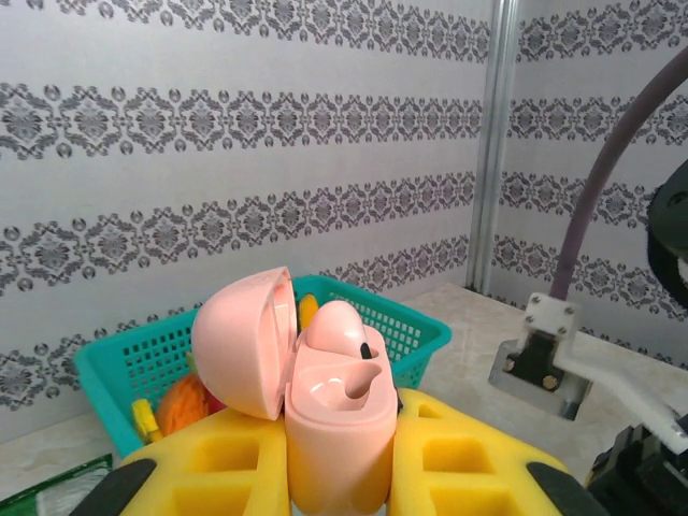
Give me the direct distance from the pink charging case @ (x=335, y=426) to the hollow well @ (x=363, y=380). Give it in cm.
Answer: ~2.0 centimetres
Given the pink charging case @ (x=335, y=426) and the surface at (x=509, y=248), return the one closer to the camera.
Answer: It's the pink charging case @ (x=335, y=426).
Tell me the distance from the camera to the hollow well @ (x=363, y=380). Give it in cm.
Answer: Roughly 8.6 centimetres from the viewpoint.
